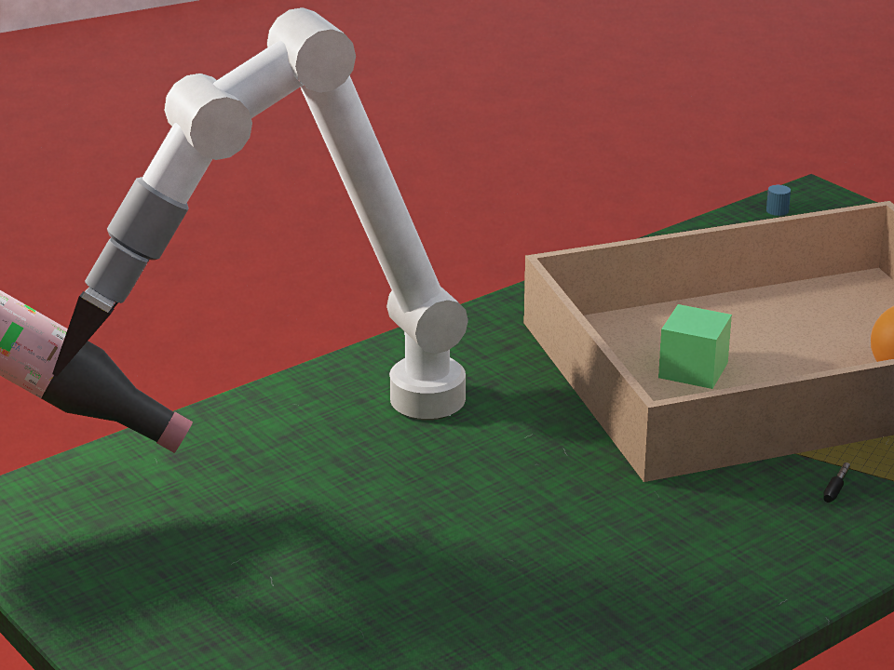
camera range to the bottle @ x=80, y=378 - 1.53 metres.
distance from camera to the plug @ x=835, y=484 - 1.61 metres.
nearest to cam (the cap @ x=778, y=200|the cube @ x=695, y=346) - The cube.
